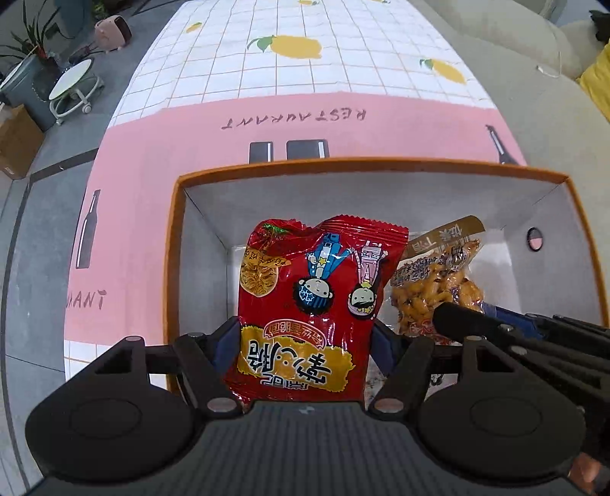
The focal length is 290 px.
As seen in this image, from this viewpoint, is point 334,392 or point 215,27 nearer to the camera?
point 334,392

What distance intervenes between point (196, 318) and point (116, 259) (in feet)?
0.524

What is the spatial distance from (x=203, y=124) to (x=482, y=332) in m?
0.337

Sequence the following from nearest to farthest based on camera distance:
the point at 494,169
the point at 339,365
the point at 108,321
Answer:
1. the point at 339,365
2. the point at 494,169
3. the point at 108,321

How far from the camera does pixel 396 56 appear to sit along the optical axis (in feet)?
1.163

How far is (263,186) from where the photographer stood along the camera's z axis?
0.162 m

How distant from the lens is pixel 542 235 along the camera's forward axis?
0.195 m

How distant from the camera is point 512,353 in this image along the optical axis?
0.254 feet

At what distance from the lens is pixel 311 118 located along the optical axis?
0.983 ft

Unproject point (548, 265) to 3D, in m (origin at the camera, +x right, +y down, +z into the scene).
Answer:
(0.220, 0.010, 0.190)

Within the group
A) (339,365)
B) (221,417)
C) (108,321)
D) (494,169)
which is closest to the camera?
(221,417)

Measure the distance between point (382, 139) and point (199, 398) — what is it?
0.995 feet

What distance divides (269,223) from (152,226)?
0.181 metres

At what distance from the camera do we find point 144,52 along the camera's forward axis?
1007 millimetres

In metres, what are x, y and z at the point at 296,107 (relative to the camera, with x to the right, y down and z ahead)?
(-0.012, -0.175, 0.306)

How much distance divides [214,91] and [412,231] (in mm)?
302

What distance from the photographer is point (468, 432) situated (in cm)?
4.5

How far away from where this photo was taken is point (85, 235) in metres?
0.254

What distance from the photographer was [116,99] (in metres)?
0.883

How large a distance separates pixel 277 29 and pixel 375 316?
1.620 feet

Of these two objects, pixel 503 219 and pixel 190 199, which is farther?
pixel 503 219

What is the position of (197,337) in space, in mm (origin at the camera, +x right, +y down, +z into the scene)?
(-43, 32, 102)

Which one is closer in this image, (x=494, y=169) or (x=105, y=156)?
(x=494, y=169)
